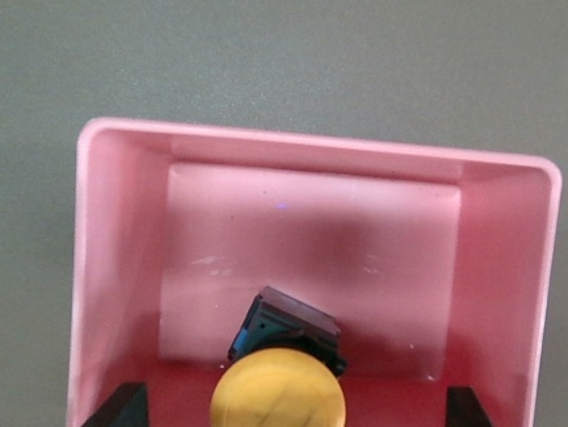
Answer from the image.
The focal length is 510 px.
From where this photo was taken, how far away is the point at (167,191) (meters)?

0.22 m

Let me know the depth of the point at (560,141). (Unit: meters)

0.22 m

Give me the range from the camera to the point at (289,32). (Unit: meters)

0.22 m

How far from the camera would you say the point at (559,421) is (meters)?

0.23 m

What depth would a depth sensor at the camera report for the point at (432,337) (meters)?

0.22 m

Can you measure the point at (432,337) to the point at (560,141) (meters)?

0.11 m

